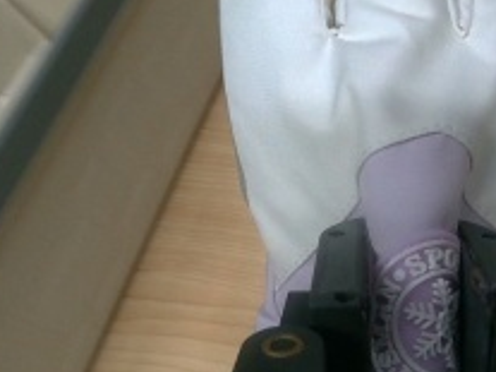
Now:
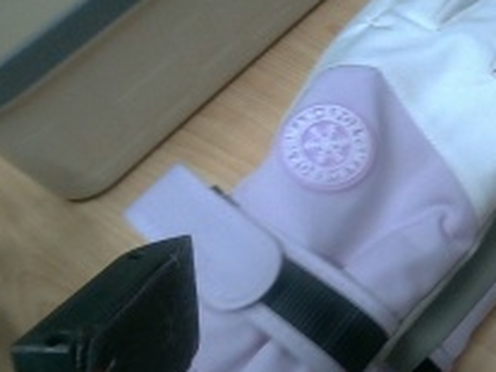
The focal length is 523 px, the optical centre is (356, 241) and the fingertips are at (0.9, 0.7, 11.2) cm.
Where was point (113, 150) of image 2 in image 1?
[58, 365]
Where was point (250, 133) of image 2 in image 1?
[213, 269]
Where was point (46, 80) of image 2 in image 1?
out of view
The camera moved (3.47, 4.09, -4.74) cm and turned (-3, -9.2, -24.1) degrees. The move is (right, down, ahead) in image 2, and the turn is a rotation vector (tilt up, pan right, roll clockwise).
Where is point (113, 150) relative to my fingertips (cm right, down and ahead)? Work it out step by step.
Match in image 1: (58, 365)
Lens distortion: small
With the camera's turn undone = (58, 365) rotated by (3, 9.2, 24.1) degrees = (143, 224)
Shift in y = 224 - 150 = 74 px
Pixels from centre = 224 - 241 = -17 px
Depth = (focal length × move down - pixels from centre × move ahead) / shift = (523 × 4.09 - (-17) × (-4.74)) / 74 = (2139.07 - 80.58) / 74 = 2058.49 / 74 = 27.8 cm
Right of the camera = (x - centre x) × depth / focal length = (113 - 356) × 27.8 / 523 = -12.9 cm
Down from the camera = (y - centre y) × depth / focal length = (150 - 241) × 27.8 / 523 = -4.8 cm
From the fingertips = (right, down, depth) - fingertips = (-12.9, -4.8, 27.8) - (0.9, 0.7, 11.2) = (-13.8, -5.5, 16.6) cm
Between the fingers? no
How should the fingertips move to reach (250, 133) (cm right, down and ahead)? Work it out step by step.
Match in image 1: (213, 269)
Lens distortion: small
With the camera's turn undone = (213, 269) rotated by (3, 9.2, 24.1) degrees = (304, 200)
Shift in y = 200 - 133 = 67 px
Pixels from centre = 200 - 241 = -41 px
Depth = (focal length × move down - pixels from centre × move ahead) / shift = (523 × 4.09 - (-41) × (-4.74)) / 67 = (2139.07 - 194.34) / 67 = 1944.73 / 67 = 29.0 cm
Right of the camera = (x - centre x) × depth / focal length = (250 - 356) × 29.0 / 523 = -5.9 cm
Down from the camera = (y - centre y) × depth / focal length = (133 - 241) × 29.0 / 523 = -6.0 cm
From the fingertips = (right, down, depth) - fingertips = (-5.9, -6.0, 29.0) - (0.9, 0.7, 11.2) = (-6.8, -6.7, 17.8) cm
Between the fingers? no
